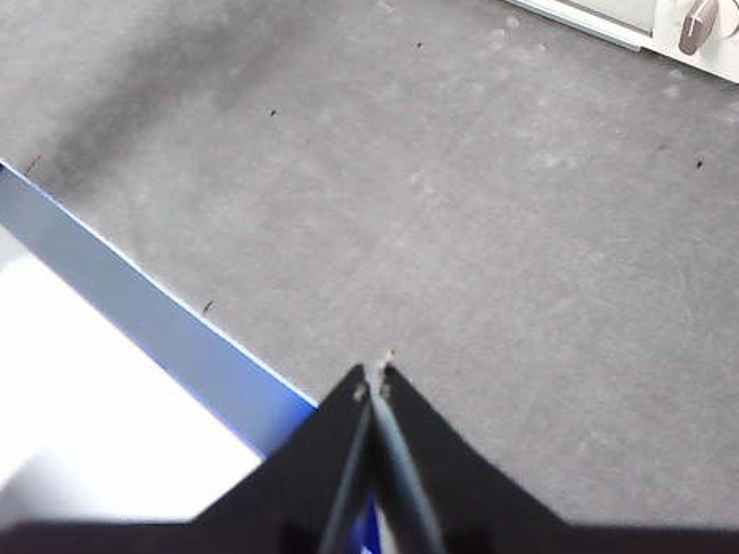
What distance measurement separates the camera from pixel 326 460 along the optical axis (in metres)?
0.094

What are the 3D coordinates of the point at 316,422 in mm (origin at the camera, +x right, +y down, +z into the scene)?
(-8, 21, 105)

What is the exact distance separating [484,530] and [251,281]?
0.439 metres

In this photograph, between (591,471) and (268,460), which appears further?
(591,471)

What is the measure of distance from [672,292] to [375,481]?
1.120 ft

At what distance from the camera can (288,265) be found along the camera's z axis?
0.490 metres

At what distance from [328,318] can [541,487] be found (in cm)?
16.5

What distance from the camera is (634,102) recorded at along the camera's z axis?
0.462m

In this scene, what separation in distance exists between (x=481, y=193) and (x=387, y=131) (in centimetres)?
8.7

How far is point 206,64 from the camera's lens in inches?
22.67

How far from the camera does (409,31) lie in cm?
53.3

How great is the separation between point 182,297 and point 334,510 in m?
0.435

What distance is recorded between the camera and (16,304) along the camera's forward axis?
0.531 metres

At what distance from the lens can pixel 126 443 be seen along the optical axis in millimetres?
468

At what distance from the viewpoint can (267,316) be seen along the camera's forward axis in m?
0.480

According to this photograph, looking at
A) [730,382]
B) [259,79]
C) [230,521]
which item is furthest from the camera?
[259,79]

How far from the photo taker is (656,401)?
0.396 m

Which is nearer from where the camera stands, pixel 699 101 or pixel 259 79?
pixel 699 101

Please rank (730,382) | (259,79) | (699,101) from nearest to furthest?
(730,382)
(699,101)
(259,79)

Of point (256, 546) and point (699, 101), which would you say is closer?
point (256, 546)

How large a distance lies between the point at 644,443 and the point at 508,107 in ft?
0.760

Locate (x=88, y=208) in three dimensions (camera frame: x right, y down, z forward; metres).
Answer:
(-0.216, -0.053, 0.554)

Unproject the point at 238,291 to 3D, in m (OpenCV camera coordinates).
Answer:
(-0.090, 0.010, 0.493)
